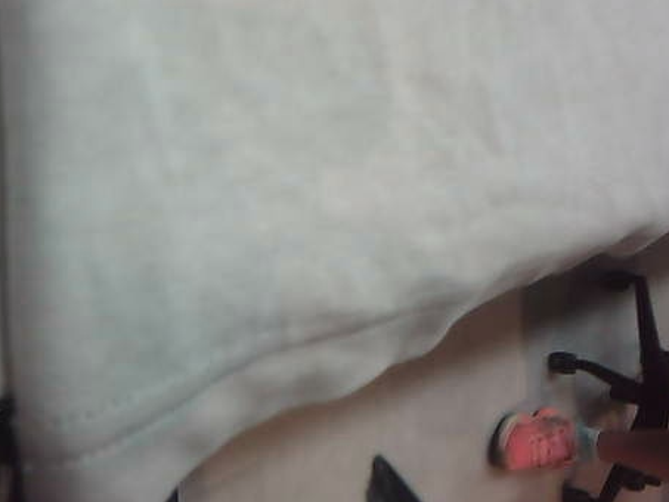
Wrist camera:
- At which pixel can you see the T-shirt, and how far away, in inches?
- [93, 477], 3 in
